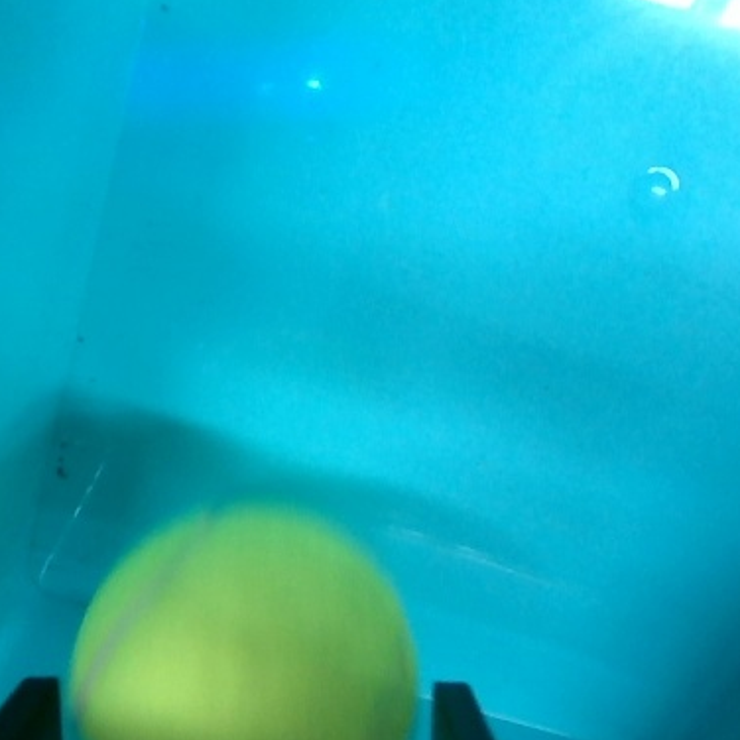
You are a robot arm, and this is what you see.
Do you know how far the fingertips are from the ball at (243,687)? Around 3.7 cm, I'd say.
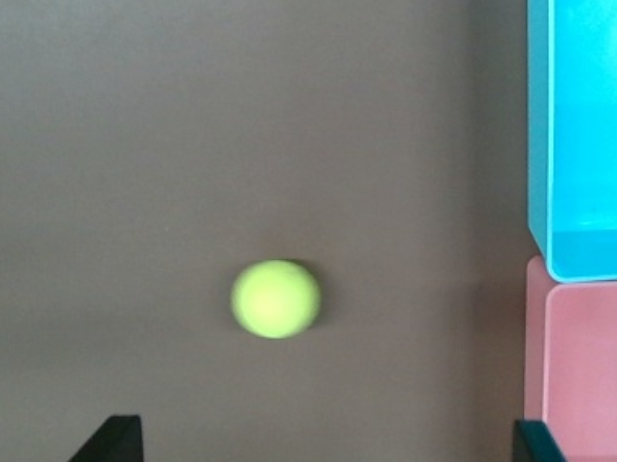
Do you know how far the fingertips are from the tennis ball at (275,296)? Around 37.4 cm, I'd say.
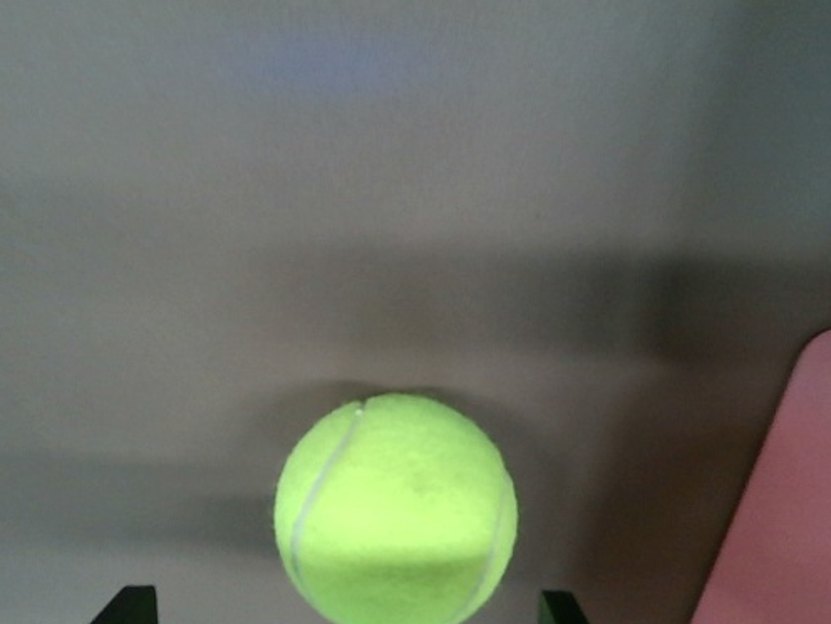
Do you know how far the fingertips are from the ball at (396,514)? Around 3.1 cm, I'd say.
